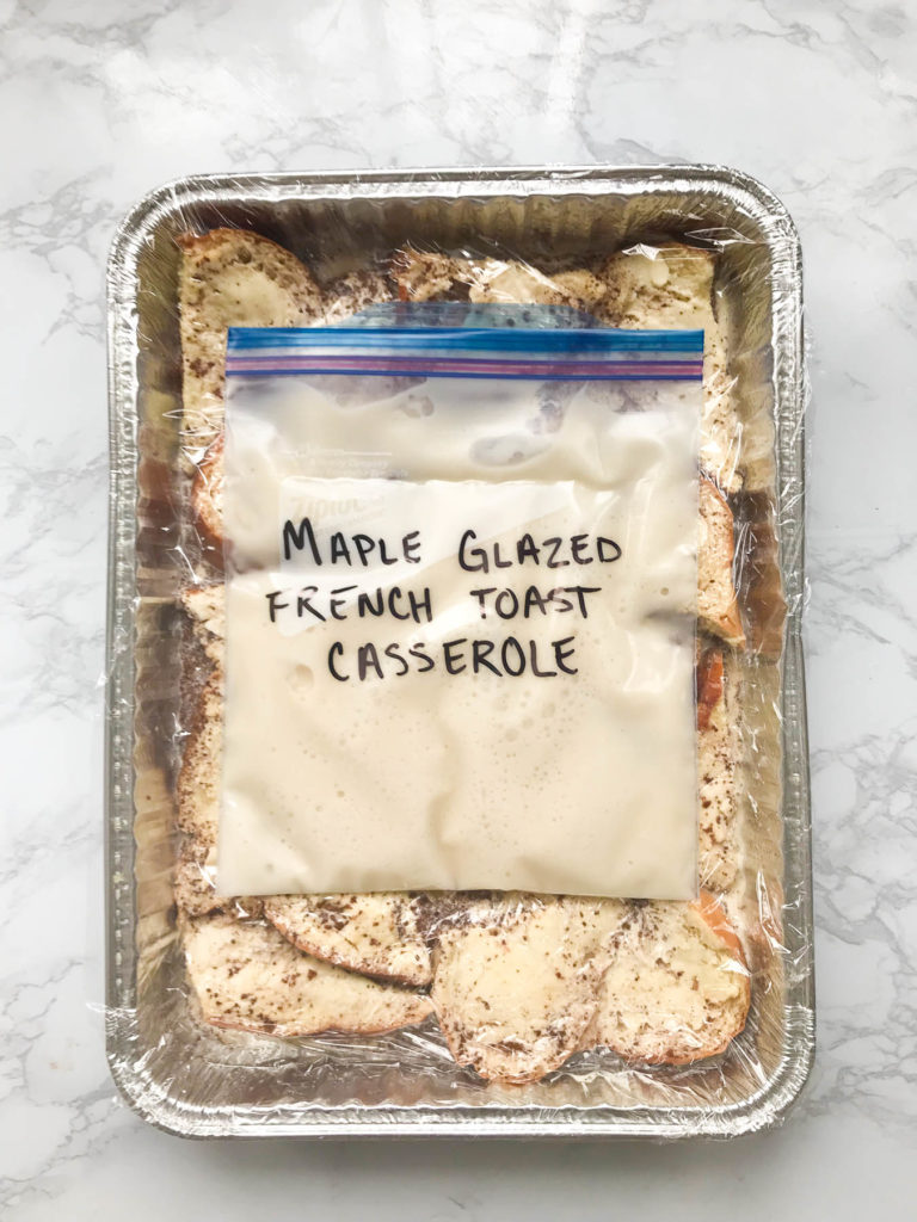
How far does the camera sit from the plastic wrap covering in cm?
About 35.0 centimetres.

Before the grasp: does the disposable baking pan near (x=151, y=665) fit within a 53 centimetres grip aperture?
Yes.

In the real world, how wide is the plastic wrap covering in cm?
About 24.2 centimetres.

